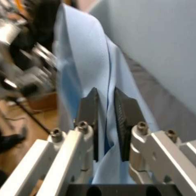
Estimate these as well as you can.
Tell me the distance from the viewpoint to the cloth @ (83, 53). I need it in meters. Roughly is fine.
Approximately 0.15 m.
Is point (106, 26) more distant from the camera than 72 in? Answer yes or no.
No.
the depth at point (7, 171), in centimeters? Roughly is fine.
Approximately 111 cm.
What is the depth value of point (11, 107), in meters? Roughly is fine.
Approximately 1.71 m.
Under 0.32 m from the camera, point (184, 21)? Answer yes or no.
No.
